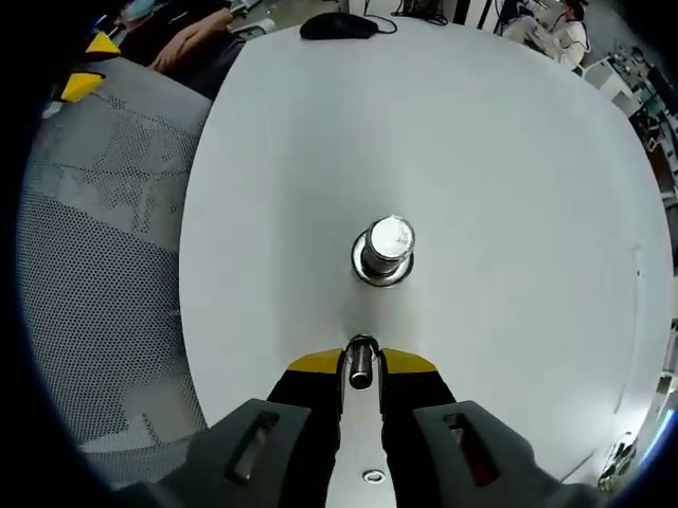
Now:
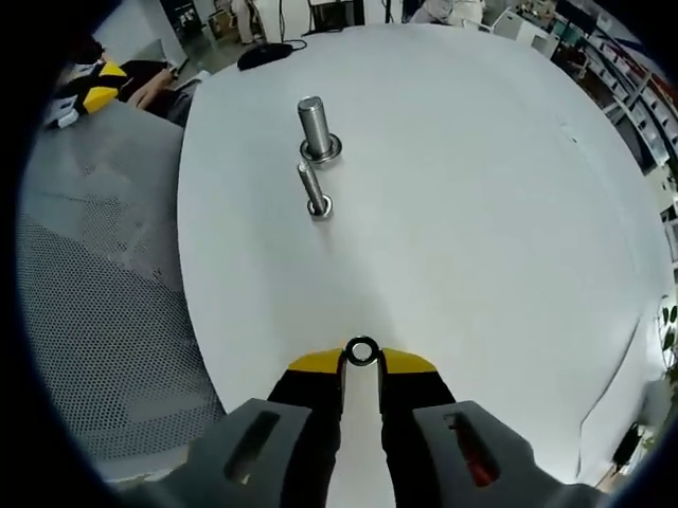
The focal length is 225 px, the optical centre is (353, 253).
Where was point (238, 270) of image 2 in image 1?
[244, 365]
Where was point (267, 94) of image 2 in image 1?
[327, 91]
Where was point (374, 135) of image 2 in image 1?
[458, 243]
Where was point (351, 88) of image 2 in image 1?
[448, 130]
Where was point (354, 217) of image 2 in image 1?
hidden
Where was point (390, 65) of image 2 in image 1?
[501, 105]
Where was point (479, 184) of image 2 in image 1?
[535, 345]
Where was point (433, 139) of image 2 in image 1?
[522, 269]
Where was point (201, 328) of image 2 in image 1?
[200, 391]
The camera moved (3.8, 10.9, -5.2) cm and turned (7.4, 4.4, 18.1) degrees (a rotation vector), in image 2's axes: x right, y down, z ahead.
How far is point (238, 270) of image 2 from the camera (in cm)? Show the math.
In image 1: (244, 365)
Lens distortion: too large to triangulate
Depth ≈ 17.2 cm
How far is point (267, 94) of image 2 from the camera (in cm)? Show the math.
In image 1: (327, 91)
Lens distortion: too large to triangulate
Depth ≈ 24.2 cm
